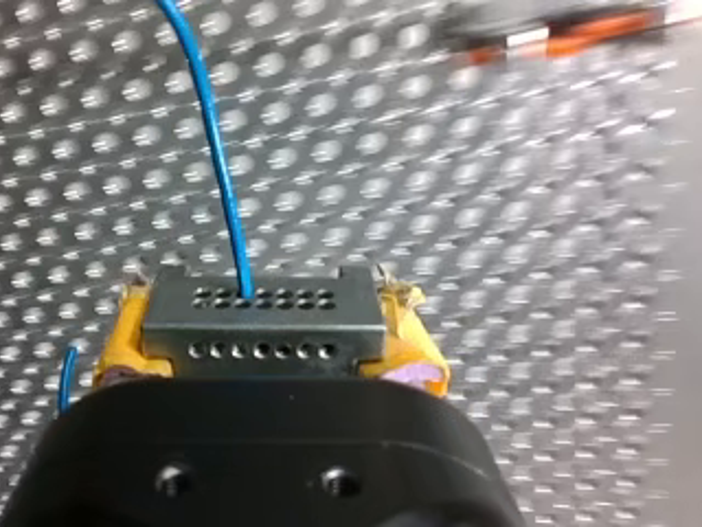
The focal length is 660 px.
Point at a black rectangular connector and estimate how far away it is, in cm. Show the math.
Position in the image: (306, 330)
Edge pixels: (143, 324), (382, 321)
Size in the image = sqrt((382 - 143)^2 + (324 - 321)^2) = 239 px
Physical size ≈ 4.3 cm
Distance from the camera = focal length * physical size / size in the image = 660 * 4.3 / 239 = 11.9 cm
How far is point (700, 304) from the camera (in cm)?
29.8
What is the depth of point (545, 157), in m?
0.283
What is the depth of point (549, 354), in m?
0.316
